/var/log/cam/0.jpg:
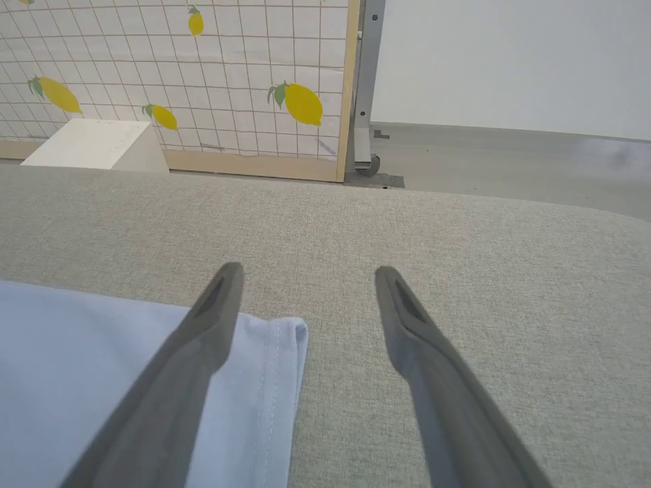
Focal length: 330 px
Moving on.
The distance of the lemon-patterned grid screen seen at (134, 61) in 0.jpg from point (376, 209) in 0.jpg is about 71 centimetres.
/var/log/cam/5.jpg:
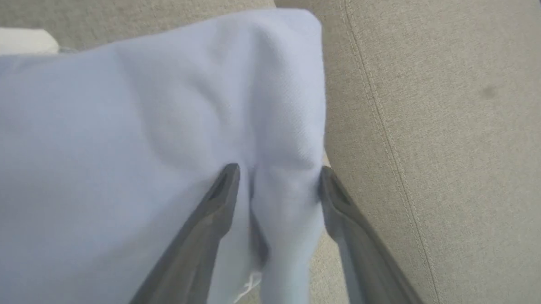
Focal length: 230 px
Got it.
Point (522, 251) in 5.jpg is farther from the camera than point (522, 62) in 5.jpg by 6 centimetres.
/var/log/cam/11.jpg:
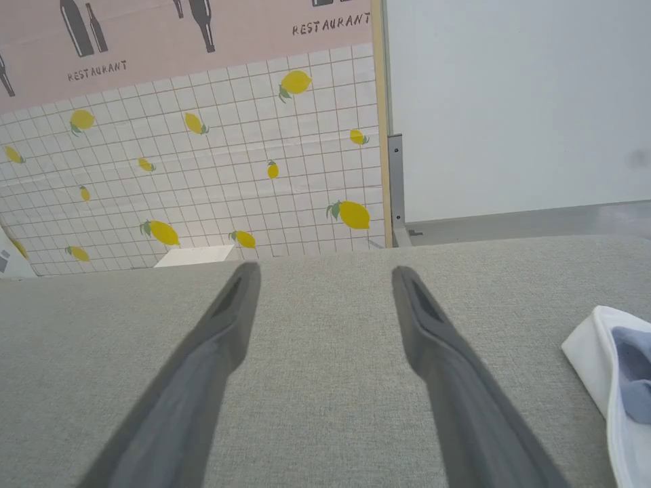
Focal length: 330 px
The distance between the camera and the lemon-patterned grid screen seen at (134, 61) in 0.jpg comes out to 68 centimetres.
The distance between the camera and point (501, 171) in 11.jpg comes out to 104 centimetres.
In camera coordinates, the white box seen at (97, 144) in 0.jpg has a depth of 72 centimetres.
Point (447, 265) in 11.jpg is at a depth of 39 centimetres.
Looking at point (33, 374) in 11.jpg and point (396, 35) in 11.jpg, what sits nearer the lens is point (33, 374) in 11.jpg.
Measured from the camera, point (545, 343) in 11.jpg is 27 centimetres away.
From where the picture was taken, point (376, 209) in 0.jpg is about 28 centimetres away.
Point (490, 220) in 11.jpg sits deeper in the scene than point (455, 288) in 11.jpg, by 78 centimetres.
